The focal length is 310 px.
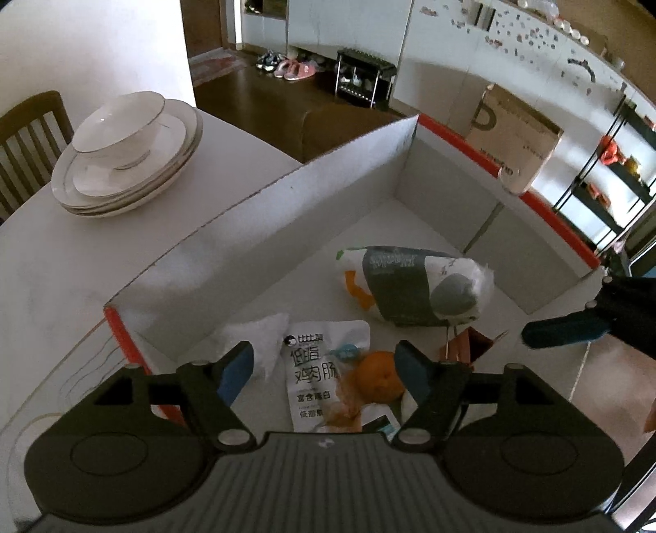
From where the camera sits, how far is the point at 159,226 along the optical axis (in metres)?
0.285

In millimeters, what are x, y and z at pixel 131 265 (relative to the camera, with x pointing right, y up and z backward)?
(-190, 8, -260)

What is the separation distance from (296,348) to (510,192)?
8.34 inches

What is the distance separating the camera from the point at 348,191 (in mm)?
246

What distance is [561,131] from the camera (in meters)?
1.043

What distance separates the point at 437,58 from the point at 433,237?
63.91 inches

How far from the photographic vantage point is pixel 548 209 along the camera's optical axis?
0.193 meters

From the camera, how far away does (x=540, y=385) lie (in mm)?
73

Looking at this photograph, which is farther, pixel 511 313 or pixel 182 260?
pixel 511 313

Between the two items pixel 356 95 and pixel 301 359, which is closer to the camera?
pixel 301 359

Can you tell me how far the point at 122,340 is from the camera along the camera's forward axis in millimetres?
123

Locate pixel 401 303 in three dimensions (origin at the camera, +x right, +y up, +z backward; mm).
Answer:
(53, -20, -207)

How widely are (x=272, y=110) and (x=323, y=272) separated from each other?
1.790 meters

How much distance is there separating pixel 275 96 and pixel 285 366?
204.0 centimetres

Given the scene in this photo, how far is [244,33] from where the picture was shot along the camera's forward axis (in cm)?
210.3

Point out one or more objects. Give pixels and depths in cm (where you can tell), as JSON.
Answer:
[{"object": "white table", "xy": [41, 267]}, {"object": "brown carton", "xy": [513, 135], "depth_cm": 118.4}, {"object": "white cardboard box", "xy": [246, 230], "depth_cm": 18.4}, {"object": "wooden chair", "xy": [29, 135]}, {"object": "white snack packet", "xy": [312, 369], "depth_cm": 21.5}, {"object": "crumpled tissue", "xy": [263, 332], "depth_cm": 22.1}]

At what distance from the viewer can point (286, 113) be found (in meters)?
1.695

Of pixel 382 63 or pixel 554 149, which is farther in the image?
pixel 382 63
